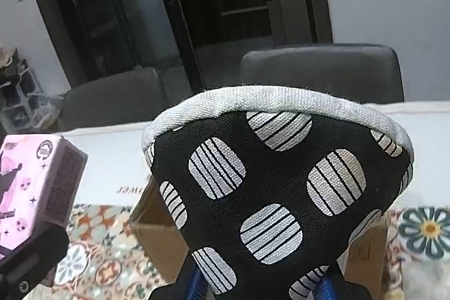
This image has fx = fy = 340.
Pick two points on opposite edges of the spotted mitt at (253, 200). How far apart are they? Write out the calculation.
Actual size: about 7.2 cm
Edge pixels: (152, 122), (335, 263)
Size in pixels = sqrt((335 - 152)^2 + (263 - 122)^2) = 231 px
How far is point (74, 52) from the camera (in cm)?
175.2
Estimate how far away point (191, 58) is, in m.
1.677
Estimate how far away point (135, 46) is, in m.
1.692
